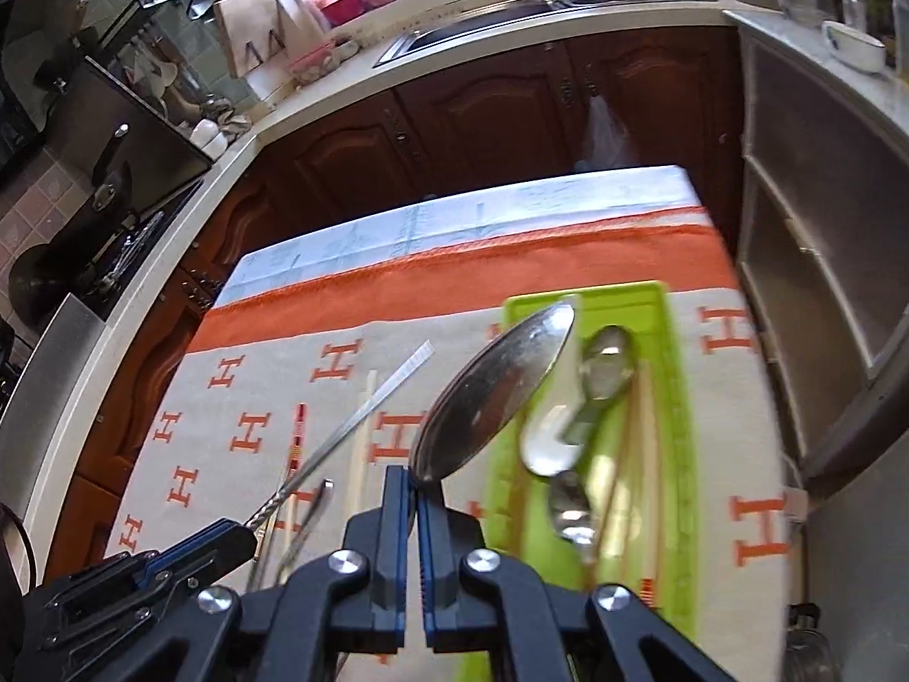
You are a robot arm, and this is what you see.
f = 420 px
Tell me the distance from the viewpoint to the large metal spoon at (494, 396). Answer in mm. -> 111 mm
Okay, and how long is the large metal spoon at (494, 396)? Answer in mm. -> 65 mm
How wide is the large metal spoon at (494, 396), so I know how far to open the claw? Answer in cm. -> 1.9 cm
